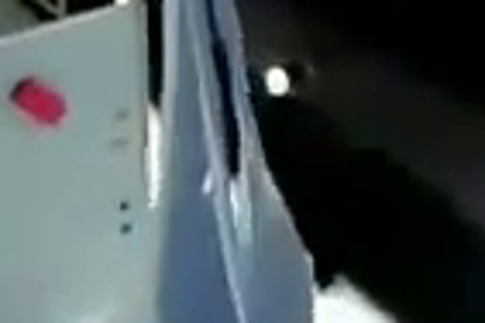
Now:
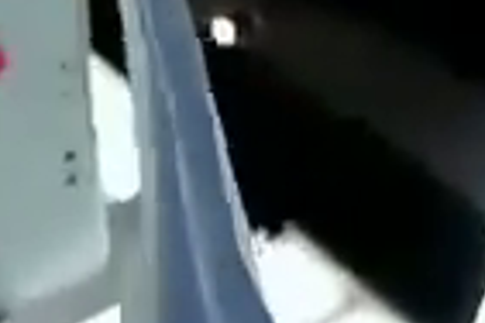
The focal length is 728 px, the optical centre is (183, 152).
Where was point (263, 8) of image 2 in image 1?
[315, 57]
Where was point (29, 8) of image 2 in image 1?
[87, 57]
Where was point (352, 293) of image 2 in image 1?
out of view
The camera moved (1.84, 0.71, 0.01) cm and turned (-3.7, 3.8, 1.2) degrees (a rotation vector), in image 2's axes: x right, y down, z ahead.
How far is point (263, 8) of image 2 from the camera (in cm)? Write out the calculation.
Same point in image 1: (315, 57)
Lens distortion: small
Without the rotation = (315, 57) rotated by (3.7, -3.8, -1.2) degrees = (264, 8)
Parallax in x = 264 - 263 = 1 px, too small to triangulate
Depth by eye ≈ 336.5 cm
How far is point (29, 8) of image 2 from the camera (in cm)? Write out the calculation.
Same point in image 1: (87, 57)
Lens distortion: too large to triangulate
Depth by eye ≈ 128.0 cm
